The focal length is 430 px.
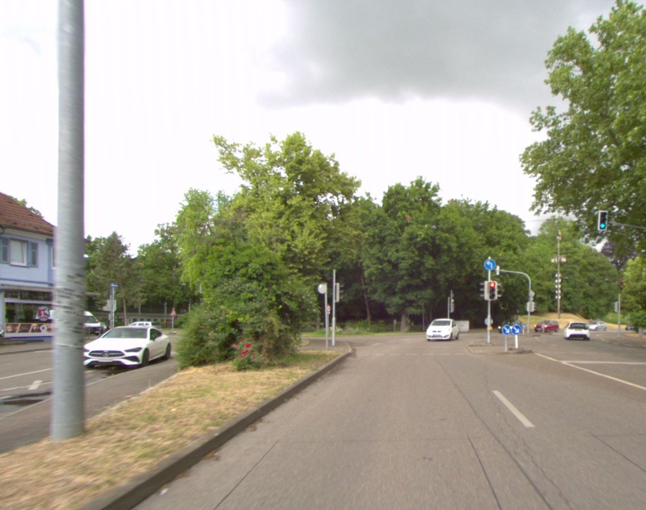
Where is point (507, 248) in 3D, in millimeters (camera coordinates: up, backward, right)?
(1177, -53758, 24663)

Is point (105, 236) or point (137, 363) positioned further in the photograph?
point (105, 236)

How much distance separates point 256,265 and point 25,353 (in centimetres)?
1804

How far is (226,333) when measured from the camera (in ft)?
39.4

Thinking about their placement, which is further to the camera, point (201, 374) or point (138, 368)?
point (138, 368)

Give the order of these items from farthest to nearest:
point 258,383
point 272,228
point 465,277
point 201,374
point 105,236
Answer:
point 105,236, point 465,277, point 272,228, point 201,374, point 258,383

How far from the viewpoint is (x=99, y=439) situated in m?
6.00

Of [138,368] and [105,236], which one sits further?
[105,236]

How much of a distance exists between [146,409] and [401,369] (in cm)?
772

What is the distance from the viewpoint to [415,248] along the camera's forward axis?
42.3m

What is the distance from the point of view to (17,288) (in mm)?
30863

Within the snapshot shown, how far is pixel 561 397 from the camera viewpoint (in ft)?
24.3

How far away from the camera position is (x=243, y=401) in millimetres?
8150

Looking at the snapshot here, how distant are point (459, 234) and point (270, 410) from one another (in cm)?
3972

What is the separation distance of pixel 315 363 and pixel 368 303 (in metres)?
59.3

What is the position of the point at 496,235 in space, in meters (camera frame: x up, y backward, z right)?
(2.79, -51.09, 21.86)

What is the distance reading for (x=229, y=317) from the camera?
12.2m

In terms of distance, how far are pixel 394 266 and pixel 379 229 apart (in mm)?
4535

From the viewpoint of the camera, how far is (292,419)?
7.25 metres

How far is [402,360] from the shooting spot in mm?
15766

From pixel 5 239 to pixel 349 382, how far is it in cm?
2859

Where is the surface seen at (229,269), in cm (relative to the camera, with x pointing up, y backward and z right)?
(-47, -1294, -242)

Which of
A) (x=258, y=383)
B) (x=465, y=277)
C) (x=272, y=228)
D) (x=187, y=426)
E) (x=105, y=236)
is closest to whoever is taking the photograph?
(x=187, y=426)
